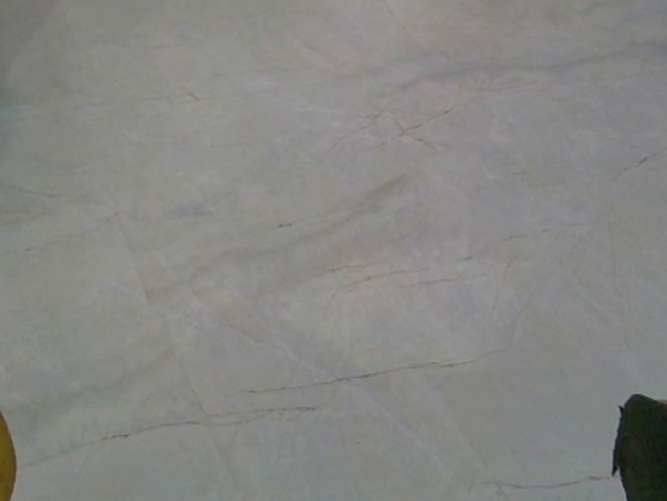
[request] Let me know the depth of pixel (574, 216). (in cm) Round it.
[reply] 20 cm
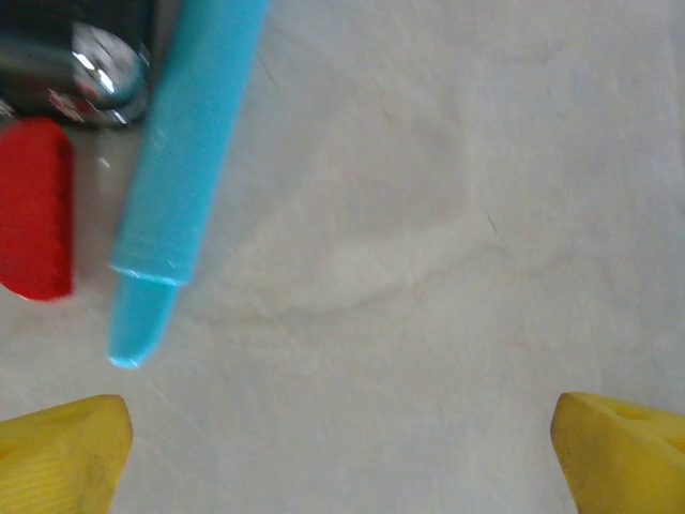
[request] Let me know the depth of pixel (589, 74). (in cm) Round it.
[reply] 29 cm
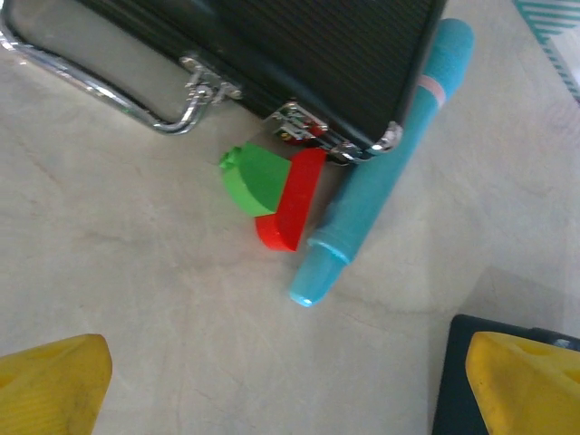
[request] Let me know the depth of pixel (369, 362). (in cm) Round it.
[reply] 26 cm
